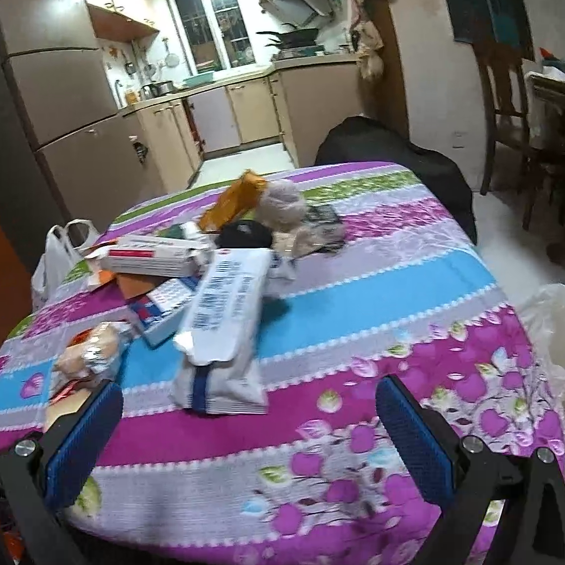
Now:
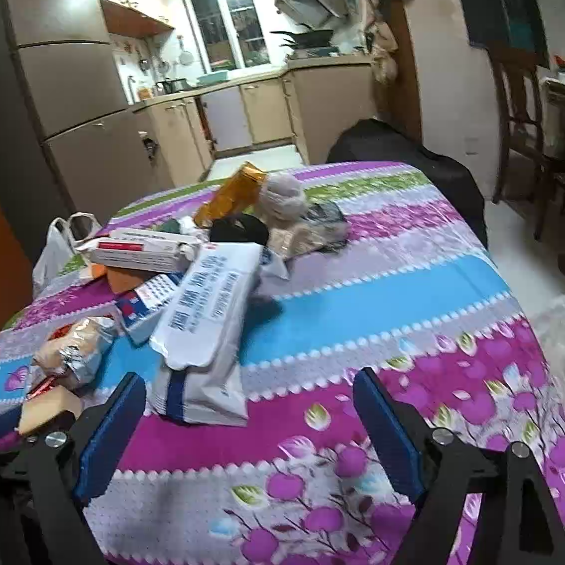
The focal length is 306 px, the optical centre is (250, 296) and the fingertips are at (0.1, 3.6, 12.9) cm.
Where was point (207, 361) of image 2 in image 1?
[230, 357]
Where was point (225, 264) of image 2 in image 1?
[239, 268]
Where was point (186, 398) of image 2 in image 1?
[211, 391]
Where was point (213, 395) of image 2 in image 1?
[236, 387]
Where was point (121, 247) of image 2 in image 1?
[132, 254]
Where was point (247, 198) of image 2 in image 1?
[248, 204]
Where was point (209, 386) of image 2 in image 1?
[232, 379]
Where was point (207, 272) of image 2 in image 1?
[222, 276]
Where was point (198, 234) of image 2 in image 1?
[204, 239]
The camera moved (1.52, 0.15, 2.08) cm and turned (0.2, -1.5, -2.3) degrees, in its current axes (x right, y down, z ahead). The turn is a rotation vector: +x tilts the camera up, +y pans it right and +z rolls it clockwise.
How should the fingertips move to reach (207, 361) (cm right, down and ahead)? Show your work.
In image 1: (230, 357)
Lens distortion: small
Corrected for the turn = (230, 357) rotated by (-0.2, 1.5, 2.3) degrees = (236, 357)
Disparity in x = 236 − 207 = 29 px
Pixels from centre = 236 − 250 = -14 px
Depth = (focal length × move right − pixels from centre × move ahead) ÷ disparity = (306 × 1.52 − (-14) × 2.08) ÷ 29 = (465.12 − (-29.12)) ÷ 29 = 494.24 ÷ 29 = 17.0 cm
Right of the camera = (x − centre x) × depth ÷ focal length = (207 − 250) × 17.0 ÷ 306 = -2.4 cm
Down from the camera = (y − centre y) × depth ÷ focal length = (361 − 296) × 17.0 ÷ 306 = 3.6 cm
From the fingertips = (right, down, depth) − fingertips = (-2.4, 3.6, 17.0) − (0.1, 3.6, 12.9) = (-2.5, 0.0, 4.1) cm
Would closing now pinch that exact spot? no
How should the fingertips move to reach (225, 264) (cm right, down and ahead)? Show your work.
In image 1: (239, 268)
Lens distortion: small
Corrected for the turn = (239, 268) rotated by (-0.2, 1.5, 2.3) degrees = (248, 269)
Disparity in x = 248 − 225 = 23 px
Pixels from centre = 248 − 250 = -2 px
Depth = (focal length × move right − pixels from centre × move ahead) ÷ disparity = (306 × 1.52 − (-2) × 2.08) ÷ 23 = (465.12 − (-4.16)) ÷ 23 = 469.28 ÷ 23 = 20.4 cm
Right of the camera = (x − centre x) × depth ÷ focal length = (225 − 250) × 20.4 ÷ 306 = -1.7 cm
Down from the camera = (y − centre y) × depth ÷ focal length = (264 − 296) × 20.4 ÷ 306 = -2.1 cm
From the fingertips = (right, down, depth) − fingertips = (-1.7, -2.1, 20.4) − (0.1, 3.6, 12.9) = (-1.8, -5.7, 7.5) cm
Would closing now pinch that exact spot? no
